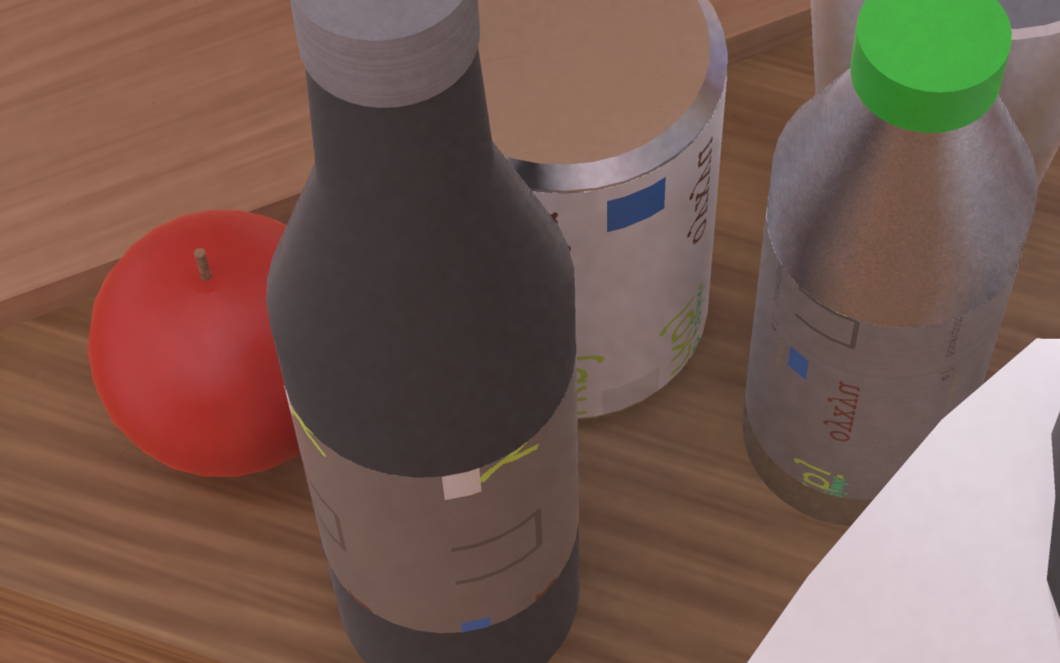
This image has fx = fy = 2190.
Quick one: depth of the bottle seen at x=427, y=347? About 39.8 cm
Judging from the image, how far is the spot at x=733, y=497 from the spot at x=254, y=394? About 12.5 cm
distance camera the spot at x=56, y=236 About 58.5 cm
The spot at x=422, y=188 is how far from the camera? About 37.2 cm
